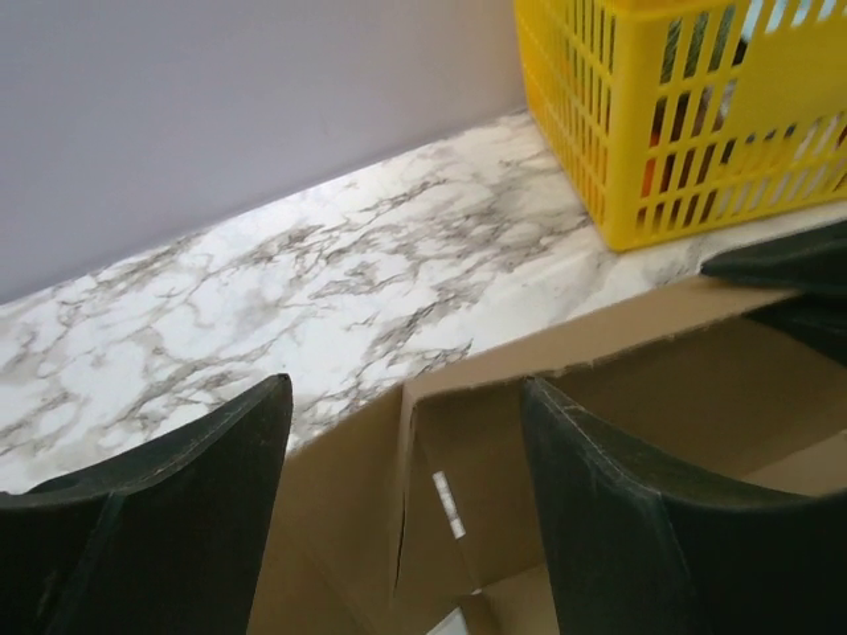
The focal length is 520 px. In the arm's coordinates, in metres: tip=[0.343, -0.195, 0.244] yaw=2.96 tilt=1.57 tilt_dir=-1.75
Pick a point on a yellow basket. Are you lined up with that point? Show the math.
Yellow basket: at (724, 135)
Where the gripper would land if lowered vertically: (473, 583)
Gap right in the image ~ 0.203 m
Gap up in the image ~ 0.253 m
Image right, in the arm's axes = (cos(yaw), sin(yaw)) = (cos(2.96), sin(2.96)) = (-0.984, 0.181)
Image up, in the arm's axes = (-sin(yaw), cos(yaw)) = (-0.181, -0.984)
Move = gap right * image right + gap up * image up = 0.203 * (-0.984, 0.181) + 0.253 * (-0.181, -0.984) = (-0.246, -0.212) m
Goal = tip + move = (0.343, -0.195) + (-0.246, -0.212) = (0.097, -0.407) m
Distance to move = sqrt((-0.246)**2 + (-0.212)**2) = 0.325 m
Lined up (within 0.02 m)? 0.325 >= 0.02, so no
